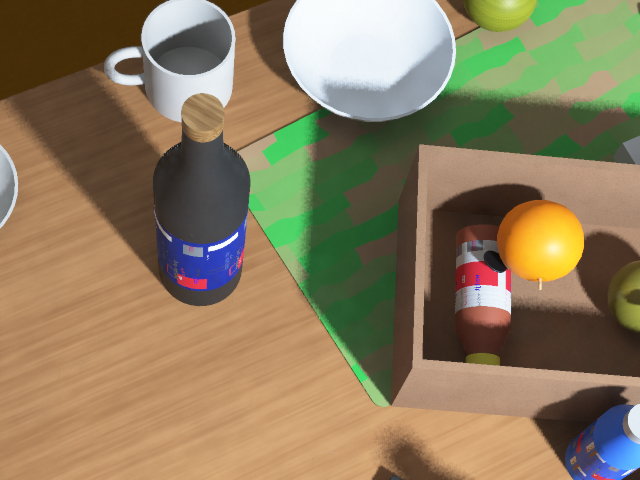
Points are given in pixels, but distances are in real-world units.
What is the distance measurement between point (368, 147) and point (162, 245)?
26.0cm

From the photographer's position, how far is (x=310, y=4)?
4.067ft

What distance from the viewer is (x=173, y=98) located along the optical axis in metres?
1.174

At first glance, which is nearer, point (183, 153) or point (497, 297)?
point (183, 153)

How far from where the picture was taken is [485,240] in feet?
3.729

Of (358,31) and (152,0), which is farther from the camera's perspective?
(152,0)

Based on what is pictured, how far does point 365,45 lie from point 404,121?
89 mm

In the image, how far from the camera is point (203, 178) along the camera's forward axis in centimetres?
94.1

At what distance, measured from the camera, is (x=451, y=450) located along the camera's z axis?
111.8cm

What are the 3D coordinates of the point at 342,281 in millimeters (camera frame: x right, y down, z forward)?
(21, 38, 1166)

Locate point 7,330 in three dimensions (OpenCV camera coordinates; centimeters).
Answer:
(-27.6, 8.0, 112.2)

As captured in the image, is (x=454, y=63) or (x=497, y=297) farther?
(x=454, y=63)

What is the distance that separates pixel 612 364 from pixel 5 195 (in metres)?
0.574

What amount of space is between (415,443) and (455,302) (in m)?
0.131

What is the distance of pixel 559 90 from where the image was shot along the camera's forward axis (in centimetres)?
126.4

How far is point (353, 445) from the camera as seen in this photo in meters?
1.111

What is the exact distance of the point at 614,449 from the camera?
1.019 m
